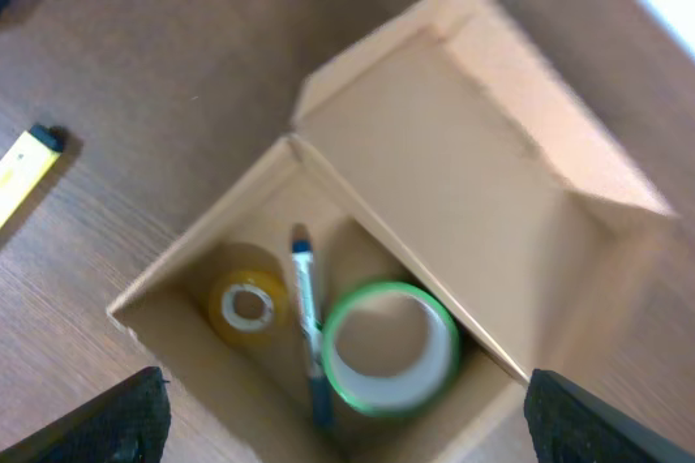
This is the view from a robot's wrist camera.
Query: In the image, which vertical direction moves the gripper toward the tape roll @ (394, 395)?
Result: down
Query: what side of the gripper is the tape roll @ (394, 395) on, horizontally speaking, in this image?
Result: right
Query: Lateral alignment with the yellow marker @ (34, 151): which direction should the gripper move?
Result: left
